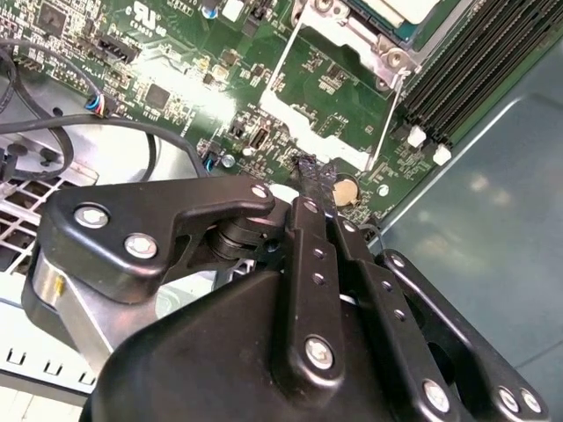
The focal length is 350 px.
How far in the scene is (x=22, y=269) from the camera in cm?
16.6

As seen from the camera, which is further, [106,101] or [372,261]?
[106,101]

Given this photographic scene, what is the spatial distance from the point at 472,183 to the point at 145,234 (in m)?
0.178

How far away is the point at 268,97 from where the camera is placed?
149 mm

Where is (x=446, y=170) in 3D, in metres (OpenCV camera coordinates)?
(0.101, -0.023, 0.212)

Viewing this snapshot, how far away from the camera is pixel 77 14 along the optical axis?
169 mm

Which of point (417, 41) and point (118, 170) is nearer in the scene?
point (417, 41)

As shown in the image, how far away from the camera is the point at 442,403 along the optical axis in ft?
0.210

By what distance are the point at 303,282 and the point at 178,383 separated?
35mm

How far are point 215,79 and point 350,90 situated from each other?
74mm

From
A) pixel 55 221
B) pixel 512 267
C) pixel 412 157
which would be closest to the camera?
pixel 55 221

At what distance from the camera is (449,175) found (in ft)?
0.683

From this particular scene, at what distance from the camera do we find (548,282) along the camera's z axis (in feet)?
0.439

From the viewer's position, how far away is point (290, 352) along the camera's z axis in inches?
2.36

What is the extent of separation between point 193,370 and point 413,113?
0.577ft

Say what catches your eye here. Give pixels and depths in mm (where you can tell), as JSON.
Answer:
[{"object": "cpu cover", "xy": [308, 123]}, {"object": "coin cell battery", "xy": [346, 190], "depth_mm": 221}]

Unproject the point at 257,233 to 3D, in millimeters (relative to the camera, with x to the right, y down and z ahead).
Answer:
(-7, 8, 111)

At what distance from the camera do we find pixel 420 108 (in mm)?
195
